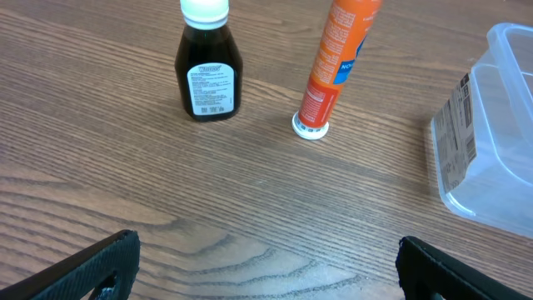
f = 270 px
Which of the two gets the larger horizontal pixel coordinate, the white cap at <206, 12> or the orange tube at <352, 12>?

The orange tube

Would the orange tube at <352, 12> have to shift left in the image to move horizontally toward the white cap at <206, 12>?

Yes

